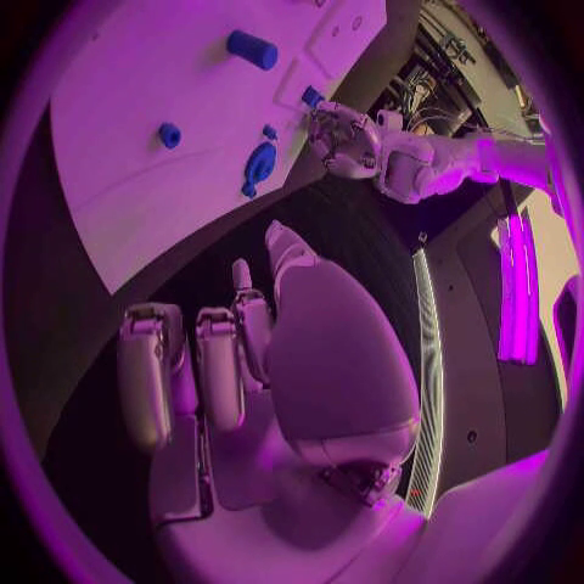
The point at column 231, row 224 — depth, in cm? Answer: 32.5 centimetres.
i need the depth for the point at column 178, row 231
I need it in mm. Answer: 181 millimetres.
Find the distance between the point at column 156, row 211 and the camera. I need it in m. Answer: 0.126 metres.
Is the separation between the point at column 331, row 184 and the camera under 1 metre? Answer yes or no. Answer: No.
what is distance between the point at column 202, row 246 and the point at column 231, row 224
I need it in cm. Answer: 7.8 centimetres.
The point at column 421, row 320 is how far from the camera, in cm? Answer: 145.8 centimetres.
